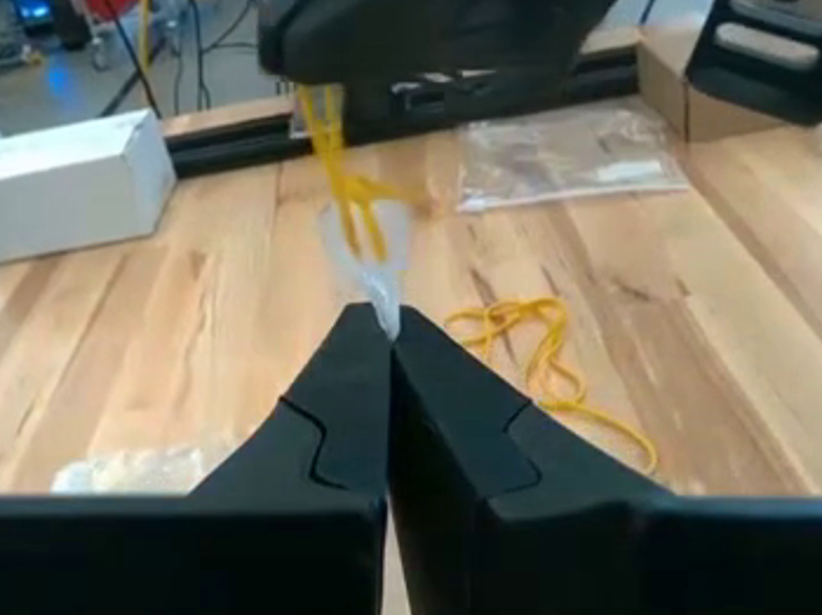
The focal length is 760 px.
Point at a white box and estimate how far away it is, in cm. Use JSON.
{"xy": [69, 184], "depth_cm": 62.9}
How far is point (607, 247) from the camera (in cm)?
49.4
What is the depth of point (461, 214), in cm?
56.9
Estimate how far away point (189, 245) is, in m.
0.624
